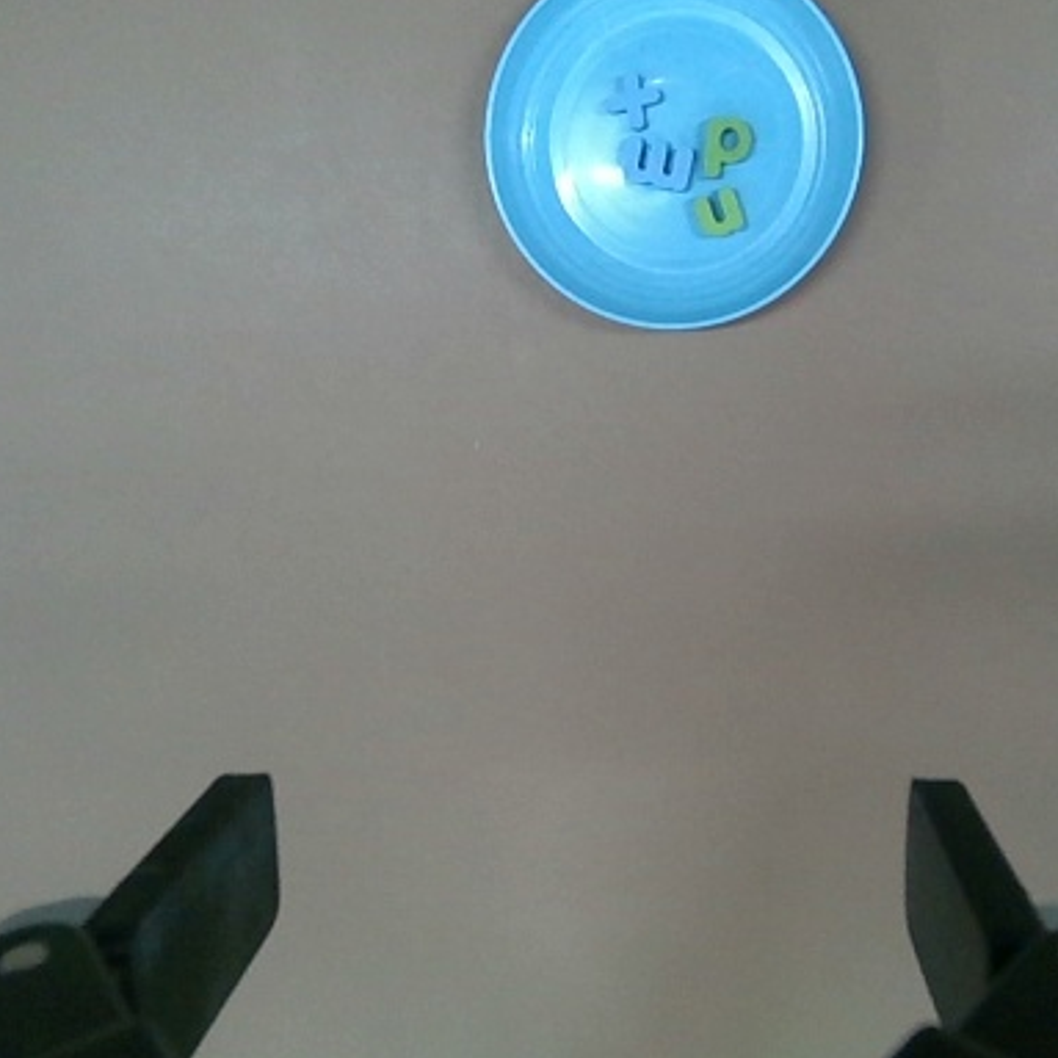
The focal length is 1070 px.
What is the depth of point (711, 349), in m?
0.60
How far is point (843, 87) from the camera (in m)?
0.56
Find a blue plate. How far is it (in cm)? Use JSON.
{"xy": [678, 106], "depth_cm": 57.7}
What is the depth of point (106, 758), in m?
0.65
